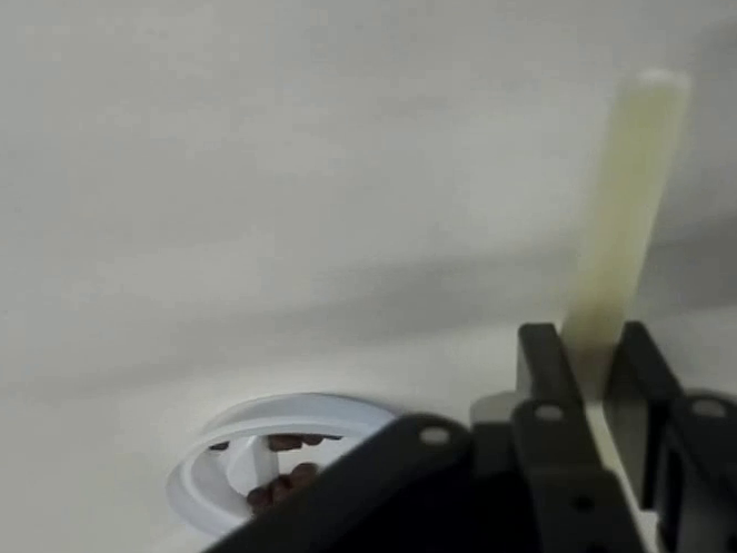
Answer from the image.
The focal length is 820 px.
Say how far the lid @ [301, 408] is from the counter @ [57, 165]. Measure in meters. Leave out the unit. 0.113
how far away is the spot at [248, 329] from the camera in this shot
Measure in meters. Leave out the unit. 0.233
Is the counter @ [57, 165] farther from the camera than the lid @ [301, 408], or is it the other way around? lid
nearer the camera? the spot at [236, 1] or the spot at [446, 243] spot at [236, 1]
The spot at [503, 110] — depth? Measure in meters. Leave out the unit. 0.169
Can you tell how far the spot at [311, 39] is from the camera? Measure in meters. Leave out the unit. 0.157
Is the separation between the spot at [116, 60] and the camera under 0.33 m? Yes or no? Yes.
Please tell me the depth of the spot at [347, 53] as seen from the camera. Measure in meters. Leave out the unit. 0.160
